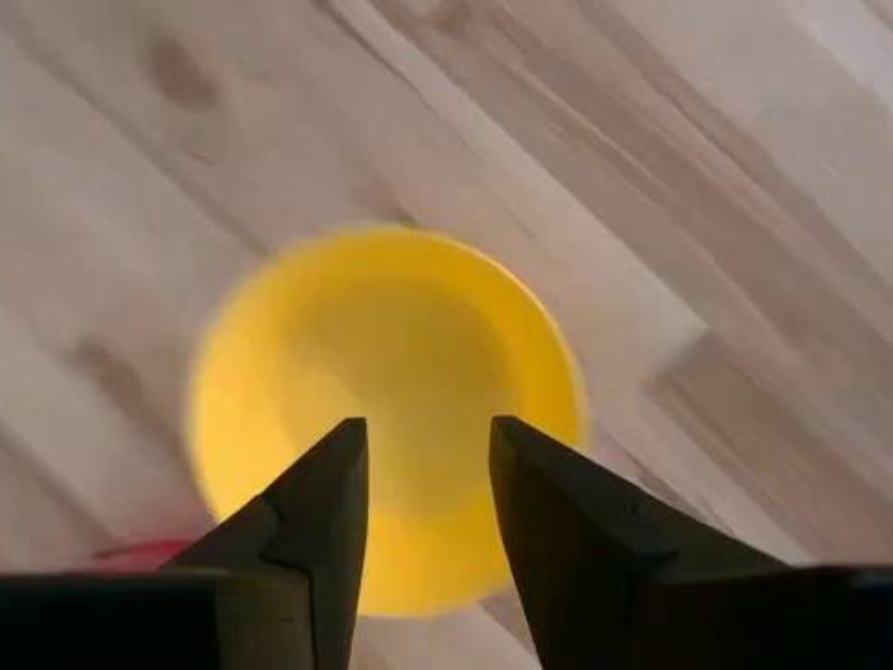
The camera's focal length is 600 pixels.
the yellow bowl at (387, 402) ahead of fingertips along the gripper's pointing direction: 4.3 inches
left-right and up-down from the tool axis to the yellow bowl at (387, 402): left by 0.3 inches, down by 1.8 inches
